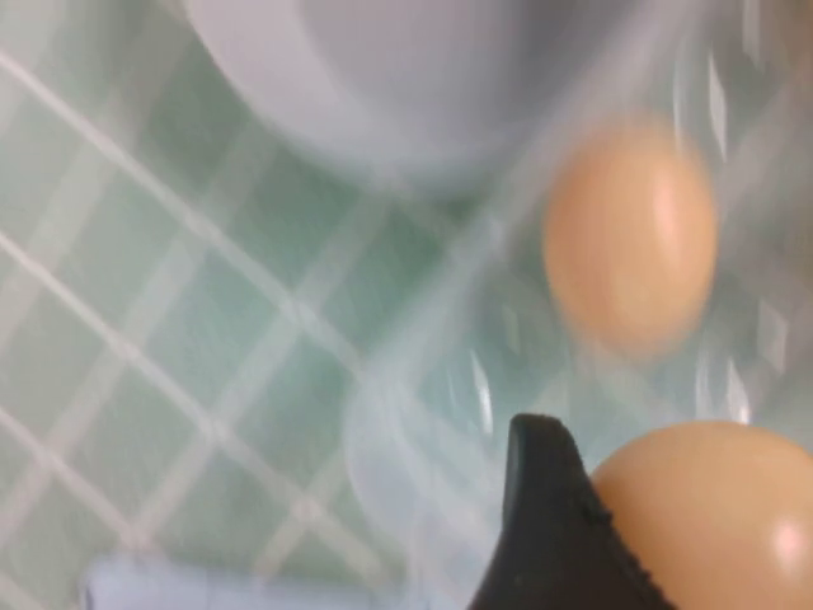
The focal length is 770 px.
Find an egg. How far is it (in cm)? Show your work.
Location: (630, 216)
Opposite edges: (544, 237), (717, 237)
Apparent size = 717 - 544 = 173 px
Real size ≈ 4.6 cm
Distance from the camera = focal length × real size / apparent size = 770 × 4.6 / 173 = 20.5 cm
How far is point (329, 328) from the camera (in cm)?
26.7
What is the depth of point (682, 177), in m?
0.21
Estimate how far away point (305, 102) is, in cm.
24.8
